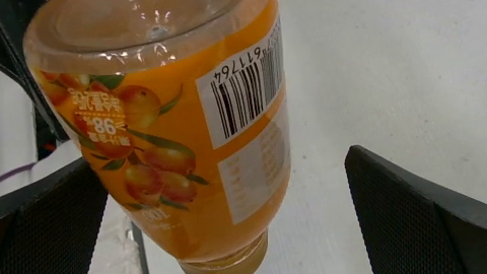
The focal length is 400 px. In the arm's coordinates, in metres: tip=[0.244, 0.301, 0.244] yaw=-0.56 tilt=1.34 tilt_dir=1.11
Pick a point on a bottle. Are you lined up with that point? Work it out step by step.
Bottle: pixel (169, 112)
Spot straight below the gripper: (229, 145)
Error right in the image ≈ 0.017 m (as if seen from straight overhead; perspective puts the point's pixel left of the landing spot)
Error up in the image ≈ -0.016 m (as if seen from straight overhead; perspective puts the point's pixel above the landing spot)
Image right, in the arm's axes = (cos(yaw), sin(yaw)) = (cos(-0.56), sin(-0.56)) = (0.847, -0.531)
Image up, in the arm's axes = (-sin(yaw), cos(yaw)) = (0.531, 0.847)
Move = error right × image right + error up × image up = 0.017 × (0.847, -0.531) + (-0.016) × (0.531, 0.847) = (0.006, -0.023) m
New position = tip + move = (0.244, 0.301) + (0.006, -0.023) = (0.250, 0.278) m
Distance to move = √(0.006² + (-0.023)²) = 0.024 m
Lined up (within 0.02 m)? 0.024 ≥ 0.02, so no
